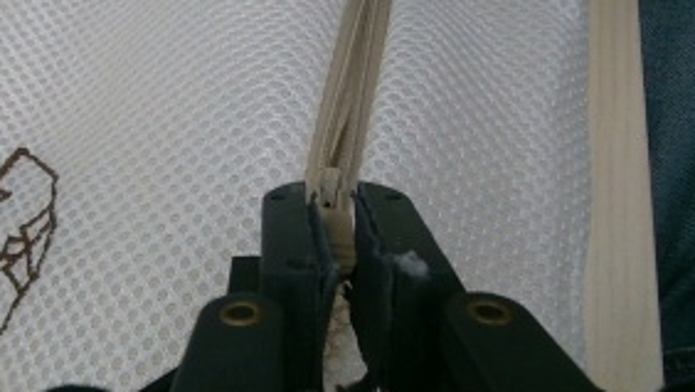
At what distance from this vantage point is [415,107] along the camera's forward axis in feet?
0.508

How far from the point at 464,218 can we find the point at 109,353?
0.099 m

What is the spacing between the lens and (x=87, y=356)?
0.132 metres

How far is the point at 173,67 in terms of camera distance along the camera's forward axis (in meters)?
0.164

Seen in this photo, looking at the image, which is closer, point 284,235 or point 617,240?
point 284,235

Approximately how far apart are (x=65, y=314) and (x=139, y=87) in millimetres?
71

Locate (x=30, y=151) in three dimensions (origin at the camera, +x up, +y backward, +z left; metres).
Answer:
(0.013, -0.151, 0.095)

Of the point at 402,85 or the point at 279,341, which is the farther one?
the point at 402,85

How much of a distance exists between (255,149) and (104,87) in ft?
0.174

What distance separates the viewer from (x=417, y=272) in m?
0.077

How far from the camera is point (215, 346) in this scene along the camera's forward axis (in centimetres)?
6.4

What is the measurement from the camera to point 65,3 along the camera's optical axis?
0.171m

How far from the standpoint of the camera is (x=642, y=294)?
5.98 inches

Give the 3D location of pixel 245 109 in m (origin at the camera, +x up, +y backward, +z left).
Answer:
(0.026, -0.159, 0.031)

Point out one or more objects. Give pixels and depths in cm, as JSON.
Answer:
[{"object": "beige zipper", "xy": [356, 80], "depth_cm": 15.7}]

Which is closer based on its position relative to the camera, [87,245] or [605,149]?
[87,245]

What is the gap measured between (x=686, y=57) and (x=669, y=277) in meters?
0.085

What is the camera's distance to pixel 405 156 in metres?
0.148
